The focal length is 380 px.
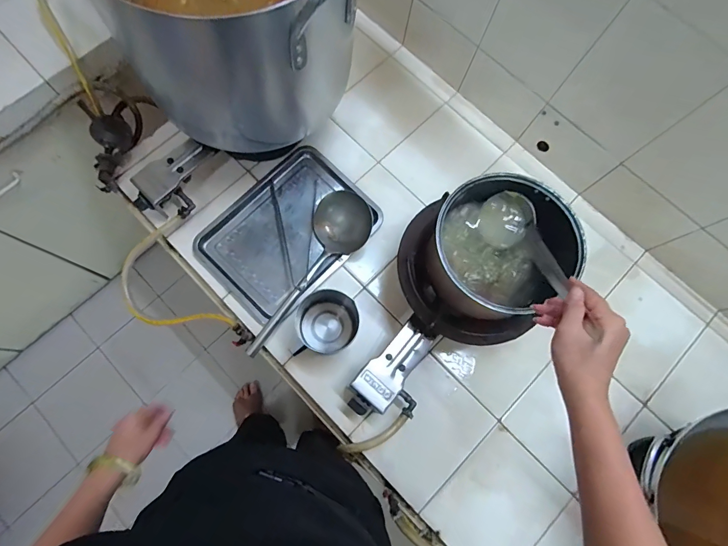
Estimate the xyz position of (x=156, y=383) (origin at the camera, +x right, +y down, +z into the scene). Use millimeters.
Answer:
(-786, 420, 1364)

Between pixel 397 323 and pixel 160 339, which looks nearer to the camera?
pixel 397 323

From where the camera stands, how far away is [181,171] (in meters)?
0.793

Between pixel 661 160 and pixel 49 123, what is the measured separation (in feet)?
4.256

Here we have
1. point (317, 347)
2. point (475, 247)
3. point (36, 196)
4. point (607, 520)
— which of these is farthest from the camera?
point (36, 196)

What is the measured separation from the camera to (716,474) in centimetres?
64.2

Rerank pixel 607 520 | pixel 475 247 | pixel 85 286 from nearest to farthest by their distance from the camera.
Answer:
pixel 607 520 < pixel 475 247 < pixel 85 286

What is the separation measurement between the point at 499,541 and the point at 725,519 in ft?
1.184

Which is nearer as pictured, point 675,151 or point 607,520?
point 607,520

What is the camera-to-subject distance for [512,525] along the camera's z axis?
75.1 centimetres

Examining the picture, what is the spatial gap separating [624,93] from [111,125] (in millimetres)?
1048

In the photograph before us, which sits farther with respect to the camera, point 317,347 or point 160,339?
point 160,339

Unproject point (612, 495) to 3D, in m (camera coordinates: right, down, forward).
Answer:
(0.225, 0.203, 0.352)

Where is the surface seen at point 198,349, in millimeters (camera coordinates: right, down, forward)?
(-640, 296, 1406)

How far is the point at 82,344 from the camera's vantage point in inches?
54.10

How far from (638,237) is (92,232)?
153.9 cm

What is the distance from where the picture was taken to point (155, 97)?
0.695 metres

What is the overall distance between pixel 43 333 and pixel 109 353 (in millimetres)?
249

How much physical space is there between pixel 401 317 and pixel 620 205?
56.1 centimetres

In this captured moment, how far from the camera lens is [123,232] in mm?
1284

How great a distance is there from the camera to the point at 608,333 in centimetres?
40.8

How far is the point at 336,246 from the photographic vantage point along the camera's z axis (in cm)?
84.7

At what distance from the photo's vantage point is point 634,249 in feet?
3.015
